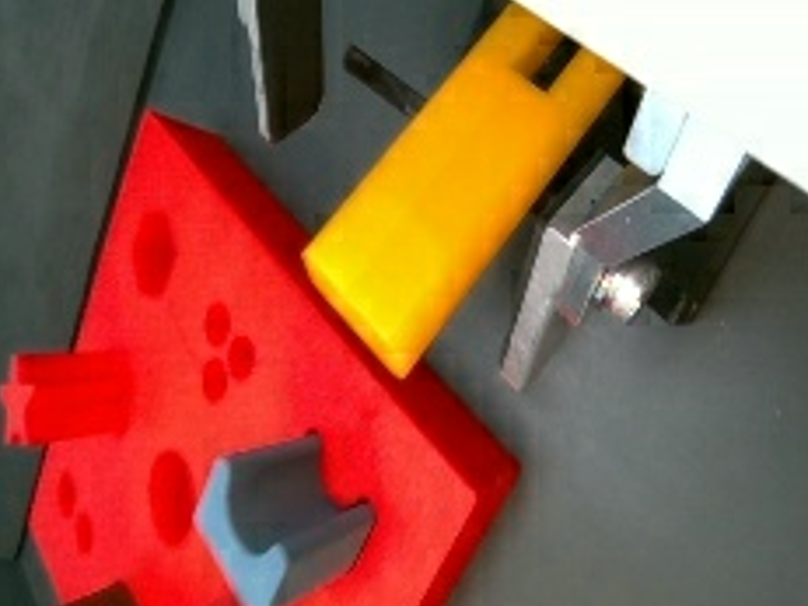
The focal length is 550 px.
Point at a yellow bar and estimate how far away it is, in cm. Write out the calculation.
Pixel: (421, 229)
Edge pixels: (397, 140), (511, 226)
Size in pixels = √((511 - 397)² + (226 - 140)²) = 143 px
True size ≈ 3.9 cm
Depth = focal length × true size / size in pixels = 550 × 3.9 / 143 = 15.0 cm
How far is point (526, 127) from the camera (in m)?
0.157
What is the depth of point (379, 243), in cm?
15.3
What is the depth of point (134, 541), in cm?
29.7
